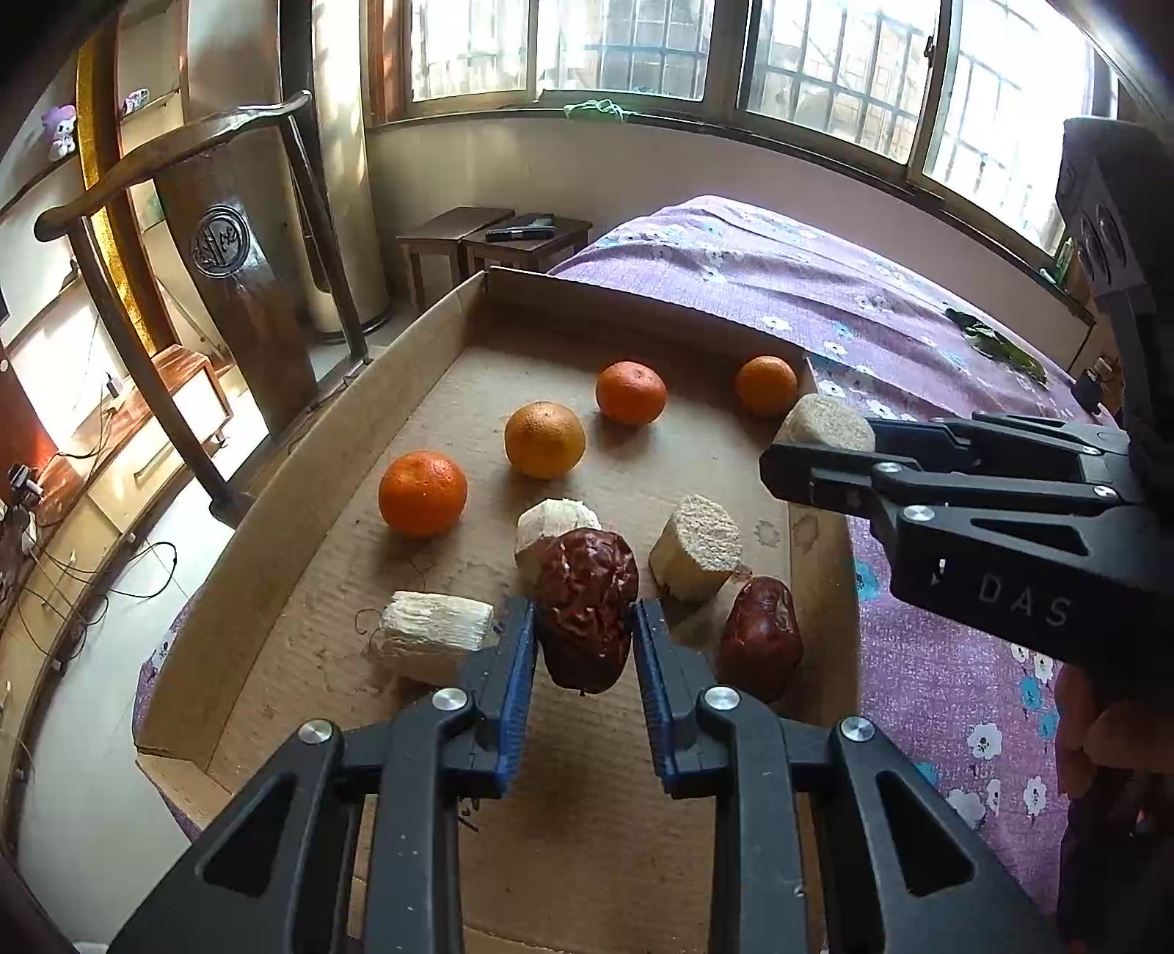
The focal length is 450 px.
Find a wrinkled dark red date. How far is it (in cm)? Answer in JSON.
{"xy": [588, 581], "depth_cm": 11.4}
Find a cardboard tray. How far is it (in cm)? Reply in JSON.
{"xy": [588, 859], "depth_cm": 10.4}
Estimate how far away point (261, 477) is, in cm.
52.8
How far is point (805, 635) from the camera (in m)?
0.154
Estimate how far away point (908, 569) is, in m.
0.069
